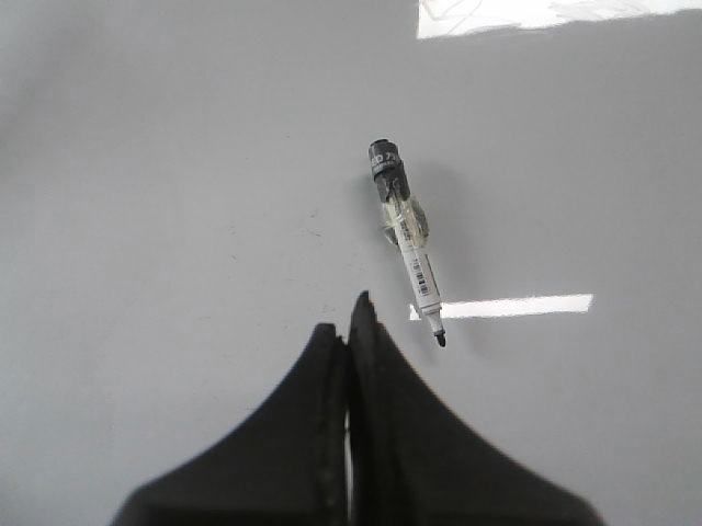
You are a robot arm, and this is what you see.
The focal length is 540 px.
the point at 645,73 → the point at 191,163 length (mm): 326
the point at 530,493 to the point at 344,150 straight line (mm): 330
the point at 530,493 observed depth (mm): 62
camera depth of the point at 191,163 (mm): 378
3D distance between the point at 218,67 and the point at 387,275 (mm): 195
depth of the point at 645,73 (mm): 382
